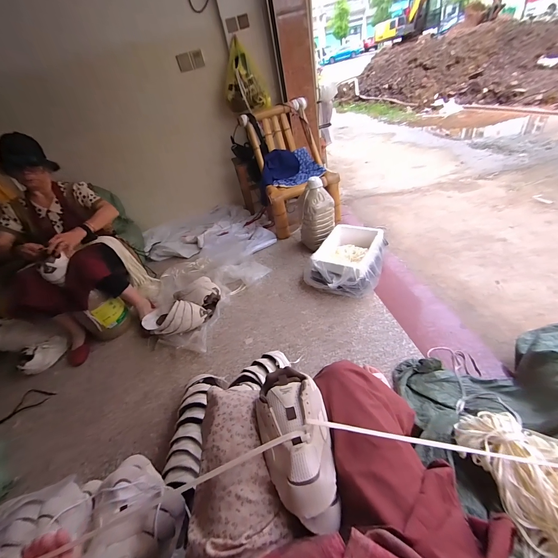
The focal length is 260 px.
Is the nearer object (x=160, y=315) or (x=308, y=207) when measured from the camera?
(x=160, y=315)

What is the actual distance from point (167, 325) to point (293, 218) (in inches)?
42.14

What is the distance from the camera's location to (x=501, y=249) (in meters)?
1.49

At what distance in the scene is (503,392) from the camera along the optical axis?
2.601 ft

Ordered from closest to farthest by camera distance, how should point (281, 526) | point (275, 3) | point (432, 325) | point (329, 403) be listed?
point (281, 526)
point (329, 403)
point (432, 325)
point (275, 3)

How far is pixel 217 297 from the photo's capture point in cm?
129.5

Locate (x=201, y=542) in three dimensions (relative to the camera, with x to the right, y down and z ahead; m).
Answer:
(-0.106, 0.362, 0.361)

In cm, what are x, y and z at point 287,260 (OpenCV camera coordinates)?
(5.2, -10.5, 153.7)

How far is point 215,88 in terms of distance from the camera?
7.762ft

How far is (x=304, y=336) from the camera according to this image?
1.12 metres

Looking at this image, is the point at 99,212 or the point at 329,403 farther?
the point at 99,212

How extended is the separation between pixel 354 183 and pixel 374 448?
230.2 centimetres

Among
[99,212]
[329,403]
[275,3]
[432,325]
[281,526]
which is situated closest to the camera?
[281,526]

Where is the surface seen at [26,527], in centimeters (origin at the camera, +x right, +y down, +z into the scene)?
(-53.1, 52.2, 55.2)

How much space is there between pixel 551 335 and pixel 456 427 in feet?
1.42

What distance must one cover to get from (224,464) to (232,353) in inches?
28.00

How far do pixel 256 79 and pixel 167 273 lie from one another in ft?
4.32

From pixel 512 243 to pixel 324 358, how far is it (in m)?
1.32

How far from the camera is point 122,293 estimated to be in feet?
4.07

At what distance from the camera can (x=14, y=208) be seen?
117.8 cm

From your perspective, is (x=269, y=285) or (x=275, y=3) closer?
(x=269, y=285)

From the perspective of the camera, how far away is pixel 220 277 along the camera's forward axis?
1.40 meters

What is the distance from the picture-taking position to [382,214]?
1.75 meters
